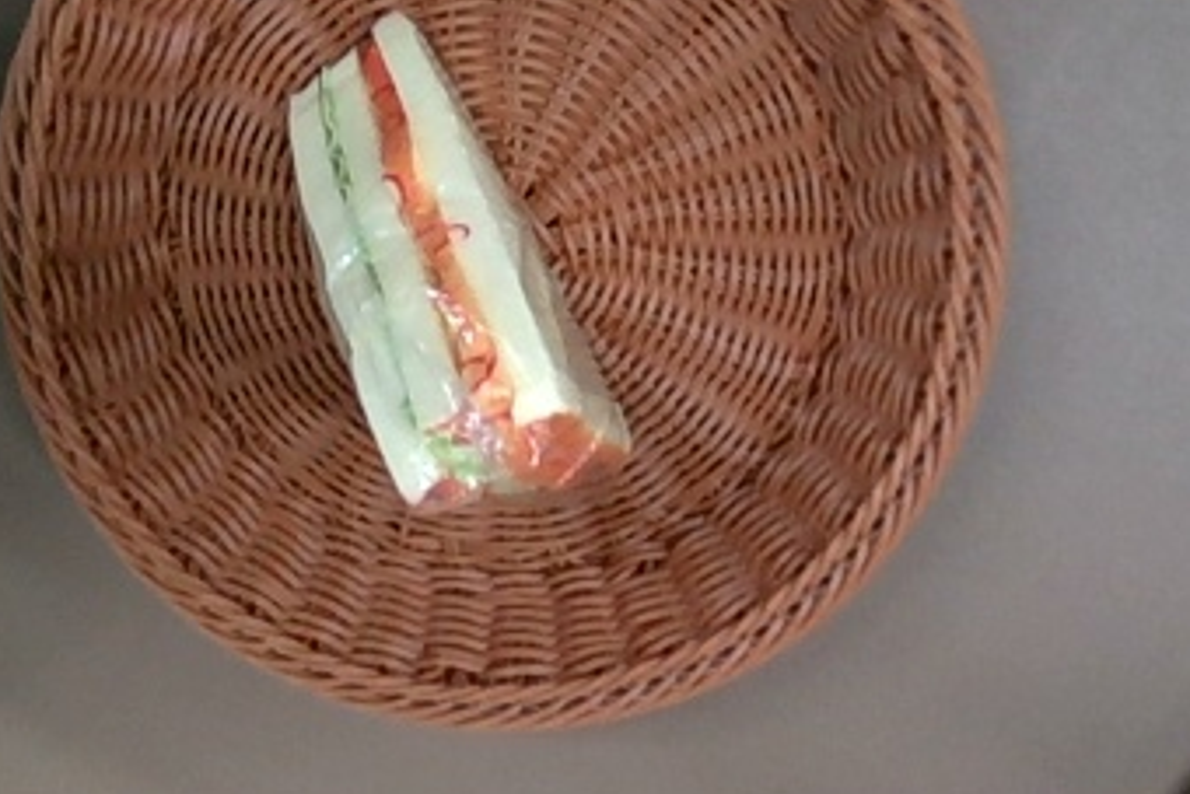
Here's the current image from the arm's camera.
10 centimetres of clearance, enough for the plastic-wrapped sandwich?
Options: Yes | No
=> Yes
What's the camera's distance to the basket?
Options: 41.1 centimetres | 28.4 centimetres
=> 41.1 centimetres
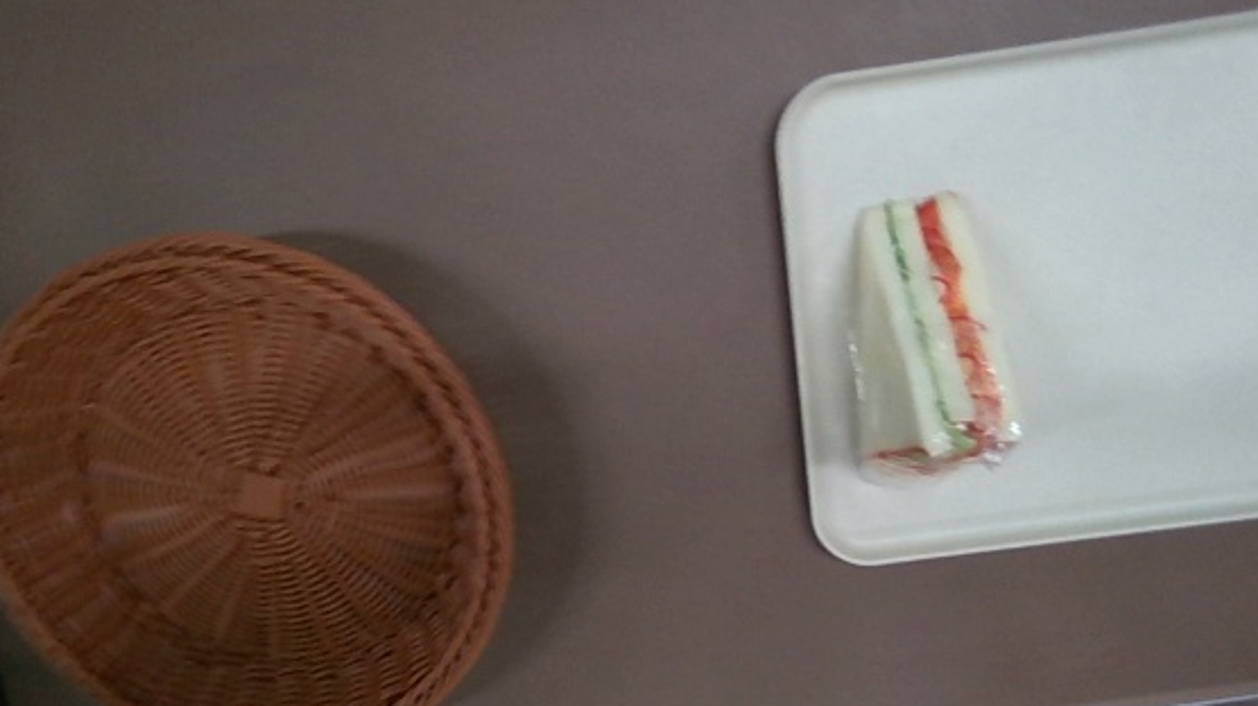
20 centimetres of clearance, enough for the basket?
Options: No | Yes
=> No
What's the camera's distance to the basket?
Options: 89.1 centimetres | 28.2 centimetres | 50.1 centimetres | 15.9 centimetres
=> 50.1 centimetres
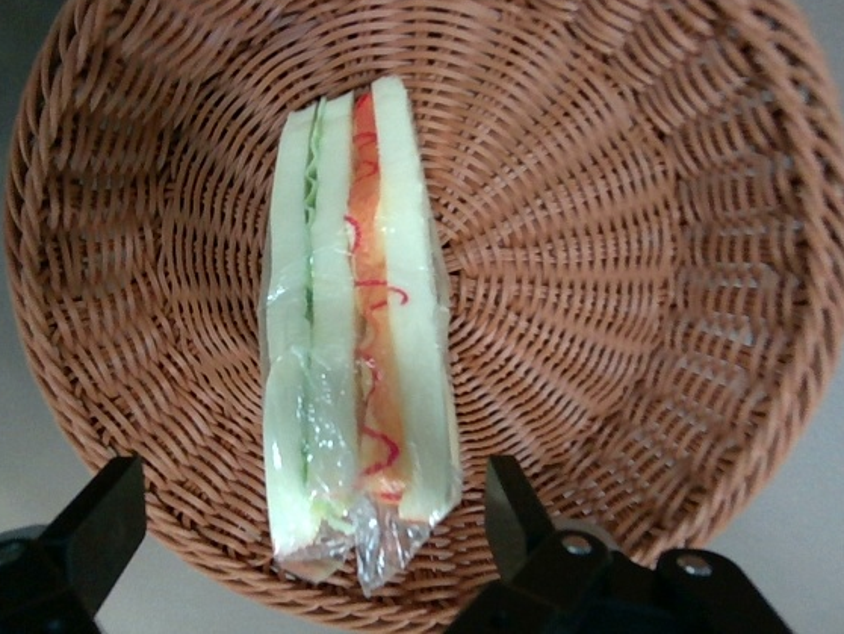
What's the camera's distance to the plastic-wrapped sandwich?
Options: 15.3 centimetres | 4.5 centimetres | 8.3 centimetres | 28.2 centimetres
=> 15.3 centimetres
